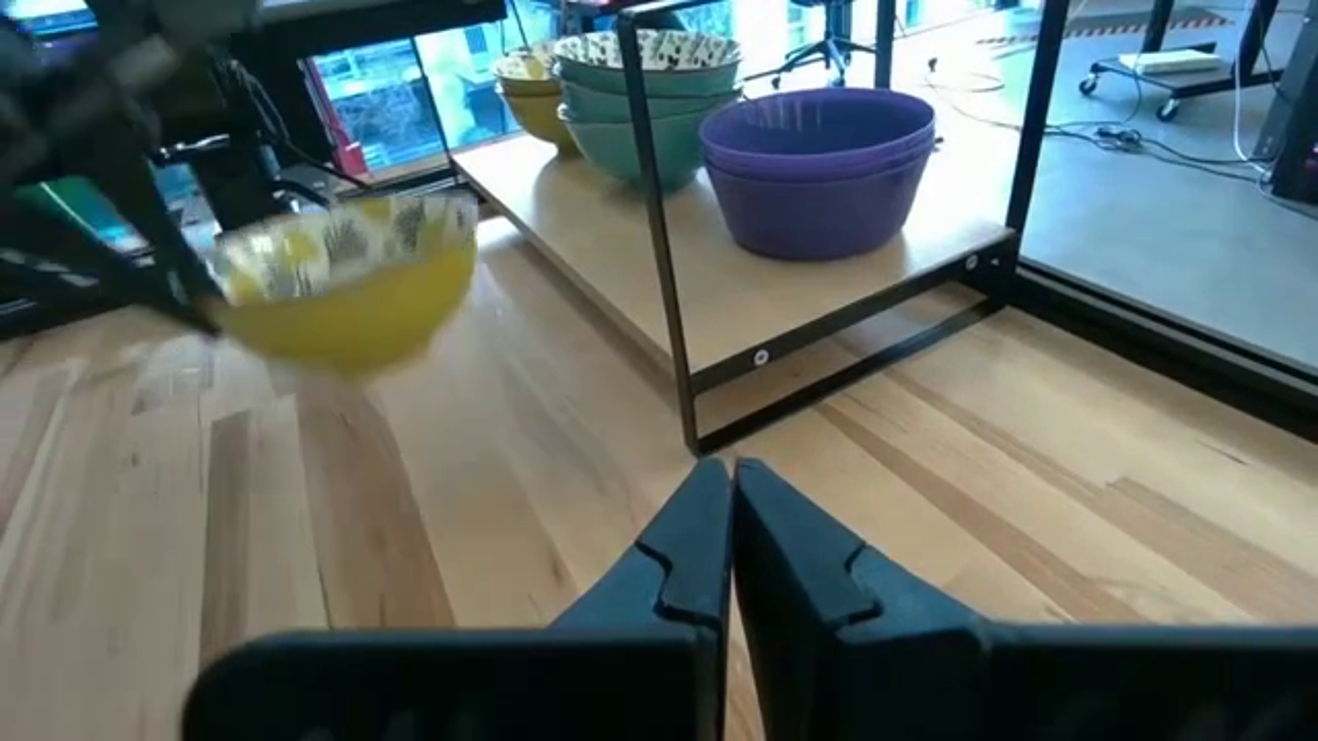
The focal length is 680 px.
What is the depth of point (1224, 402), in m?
0.283
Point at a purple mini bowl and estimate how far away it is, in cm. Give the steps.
Location: (835, 219)
Edge pixels: (724, 213), (913, 201)
Apparent span = √((913 − 724)² + (213 − 201)²) = 189 px
Physical span ≈ 9.2 cm
Depth = focal length × physical span ÷ apparent span = 680 × 9.2 ÷ 189 = 33.1 cm
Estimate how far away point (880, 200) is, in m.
0.307
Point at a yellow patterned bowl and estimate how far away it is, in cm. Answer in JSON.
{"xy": [373, 297], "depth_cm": 25.4}
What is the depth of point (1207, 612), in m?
0.211
